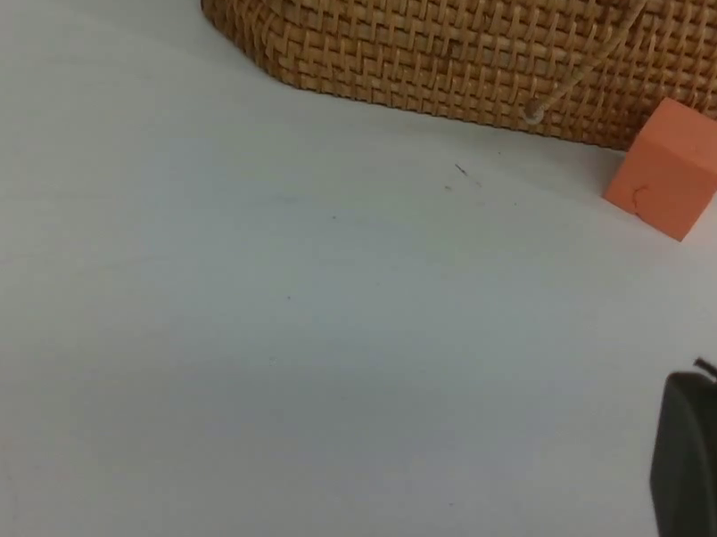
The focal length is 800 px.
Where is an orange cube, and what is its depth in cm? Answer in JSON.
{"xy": [674, 167], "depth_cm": 30.1}
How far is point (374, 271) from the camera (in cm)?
27.2
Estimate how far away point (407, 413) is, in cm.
23.6
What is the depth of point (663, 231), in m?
0.325
